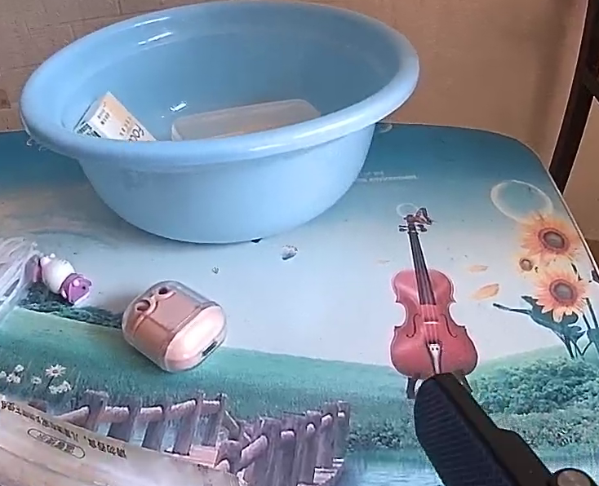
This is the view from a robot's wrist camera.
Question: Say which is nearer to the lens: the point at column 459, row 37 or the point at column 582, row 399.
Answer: point at column 582, row 399

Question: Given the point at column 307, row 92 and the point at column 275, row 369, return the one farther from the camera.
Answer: point at column 307, row 92

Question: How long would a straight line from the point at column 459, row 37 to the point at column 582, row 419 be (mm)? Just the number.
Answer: 681

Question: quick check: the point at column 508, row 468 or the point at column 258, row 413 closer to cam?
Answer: point at column 508, row 468

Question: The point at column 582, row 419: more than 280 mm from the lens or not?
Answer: no

